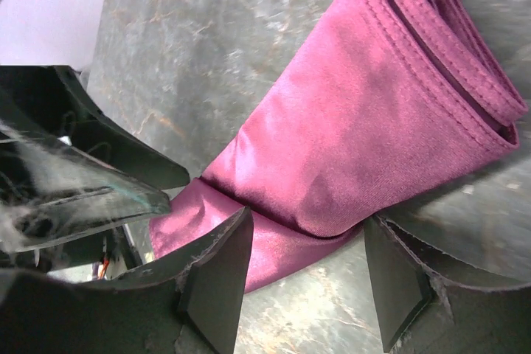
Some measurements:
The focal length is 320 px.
(1) Lateral offset, tool tip to the cloth at (389, 108)? Tell me briefly.
Solution: 0.032 metres right or so.
(2) how far forward must the claw go to be level with the cloth at (389, 108)
Tell me briefly.
Solution: I'd say 0.018 metres.
